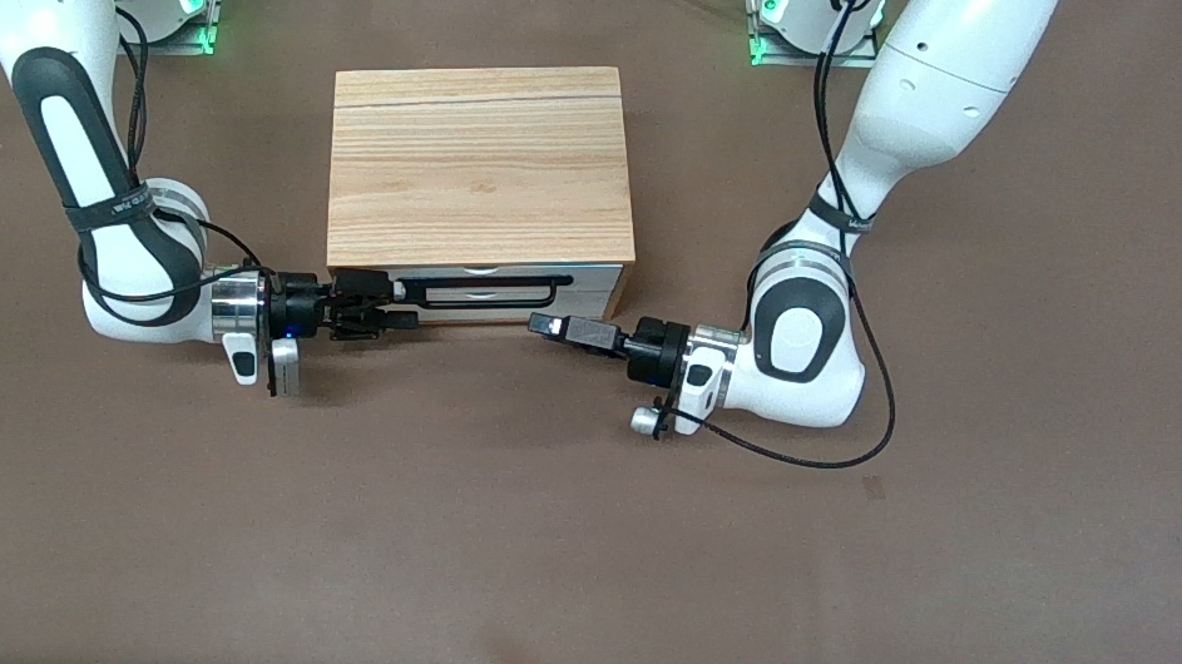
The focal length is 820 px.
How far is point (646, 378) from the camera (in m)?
0.907
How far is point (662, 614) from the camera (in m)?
0.998
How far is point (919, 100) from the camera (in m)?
0.681
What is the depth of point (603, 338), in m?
0.872
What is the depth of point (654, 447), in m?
1.067
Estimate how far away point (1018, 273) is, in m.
1.140
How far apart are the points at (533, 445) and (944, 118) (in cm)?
59.6
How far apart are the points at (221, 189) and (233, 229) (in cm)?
6.8
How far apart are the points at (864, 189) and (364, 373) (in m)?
0.641
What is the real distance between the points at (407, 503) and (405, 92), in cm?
51.2
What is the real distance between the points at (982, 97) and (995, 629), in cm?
67.8
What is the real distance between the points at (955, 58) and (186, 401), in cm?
93.4
